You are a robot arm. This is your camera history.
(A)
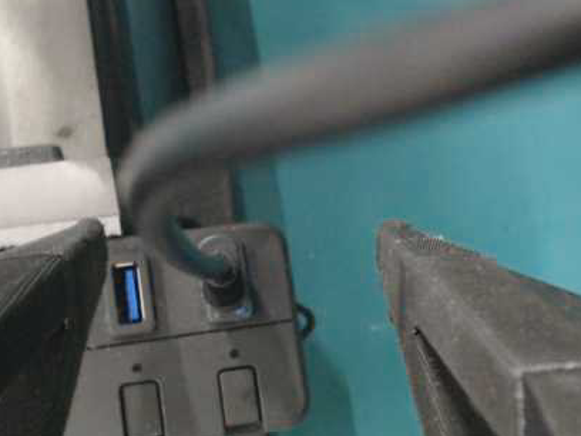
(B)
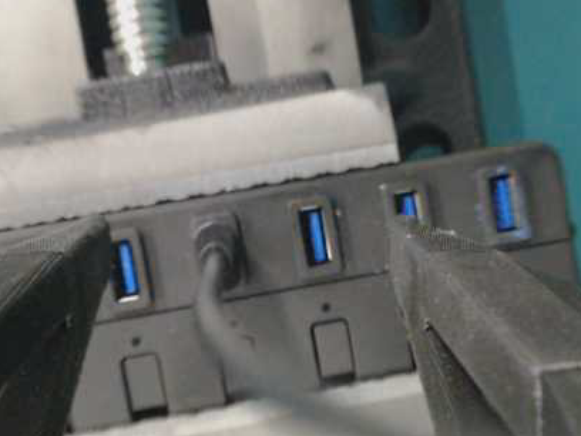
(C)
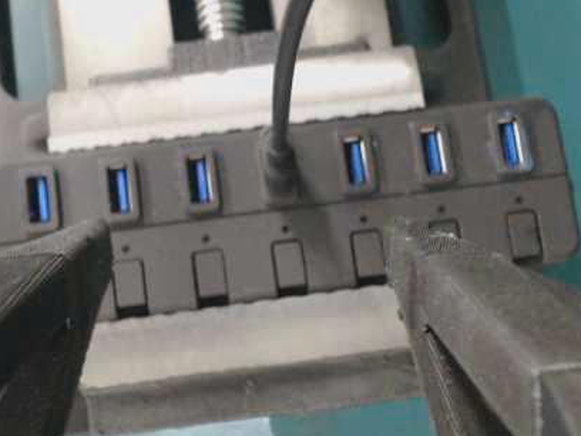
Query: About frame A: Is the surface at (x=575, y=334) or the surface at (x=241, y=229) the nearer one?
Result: surface at (x=575, y=334)
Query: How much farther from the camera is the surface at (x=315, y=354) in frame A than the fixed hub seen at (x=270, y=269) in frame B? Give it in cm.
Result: 5.5
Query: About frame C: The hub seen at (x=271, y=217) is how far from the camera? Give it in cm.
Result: 24.1
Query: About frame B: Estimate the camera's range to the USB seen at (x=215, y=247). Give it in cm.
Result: 18.4
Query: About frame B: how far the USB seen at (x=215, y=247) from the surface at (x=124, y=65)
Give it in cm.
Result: 5.2
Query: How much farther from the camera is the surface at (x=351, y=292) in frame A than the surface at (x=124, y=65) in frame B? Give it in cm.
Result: 5.0
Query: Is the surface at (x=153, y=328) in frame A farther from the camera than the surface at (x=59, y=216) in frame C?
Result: No
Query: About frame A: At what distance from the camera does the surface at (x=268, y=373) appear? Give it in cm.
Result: 19.6
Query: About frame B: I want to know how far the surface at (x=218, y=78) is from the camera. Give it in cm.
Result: 20.3
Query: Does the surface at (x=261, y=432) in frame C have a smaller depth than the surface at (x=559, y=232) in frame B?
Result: No
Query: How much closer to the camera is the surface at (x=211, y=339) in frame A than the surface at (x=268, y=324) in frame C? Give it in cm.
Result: 4.1
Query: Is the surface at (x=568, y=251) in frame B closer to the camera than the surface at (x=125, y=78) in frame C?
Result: Yes
